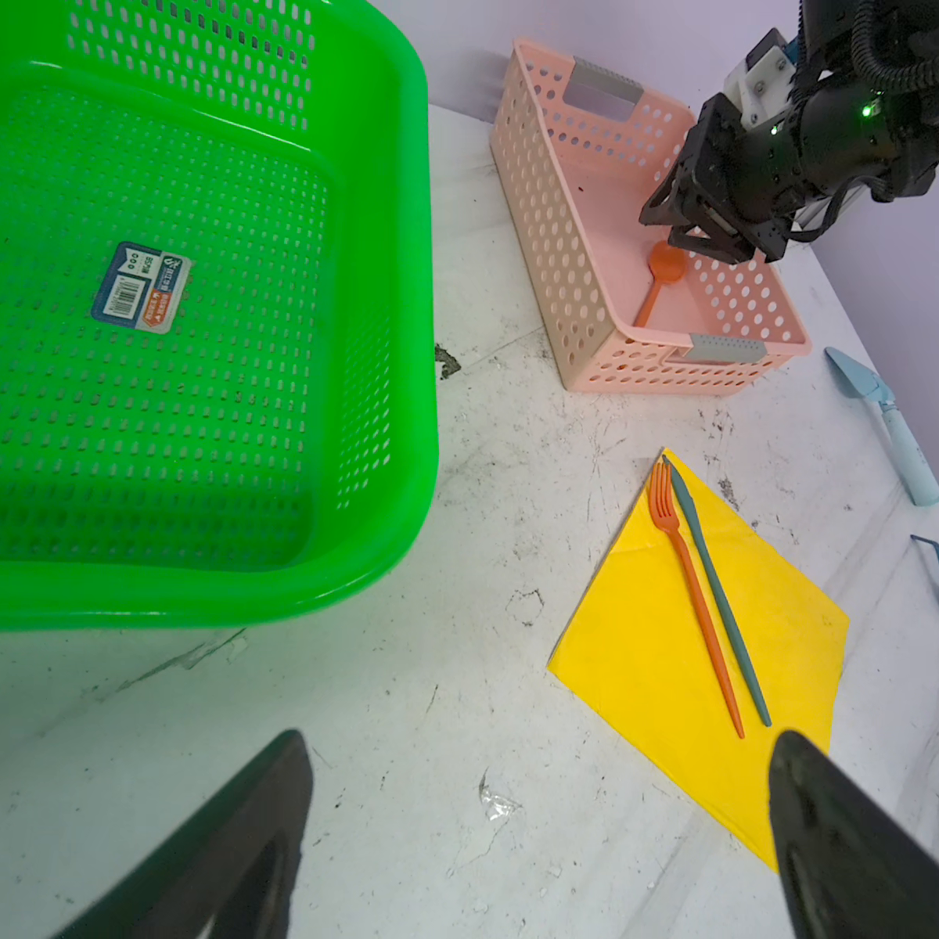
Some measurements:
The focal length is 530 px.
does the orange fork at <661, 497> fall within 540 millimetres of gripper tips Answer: yep
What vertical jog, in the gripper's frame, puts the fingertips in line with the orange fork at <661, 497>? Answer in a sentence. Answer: The up/down offset of the orange fork at <661, 497> from the tool axis, in the tool frame, is 112 millimetres down.
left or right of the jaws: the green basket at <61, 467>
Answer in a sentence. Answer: Horizontally, the green basket at <61, 467> is offset from the gripper to the left.
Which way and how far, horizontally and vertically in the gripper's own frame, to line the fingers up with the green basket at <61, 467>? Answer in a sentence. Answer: In the gripper's frame, pointing the fingers straight at the green basket at <61, 467> calls for a shift of 218 millimetres left and 22 millimetres down.
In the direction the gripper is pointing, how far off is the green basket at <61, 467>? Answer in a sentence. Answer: The gripper's remaining advance to be level with the green basket at <61, 467> is 155 millimetres.
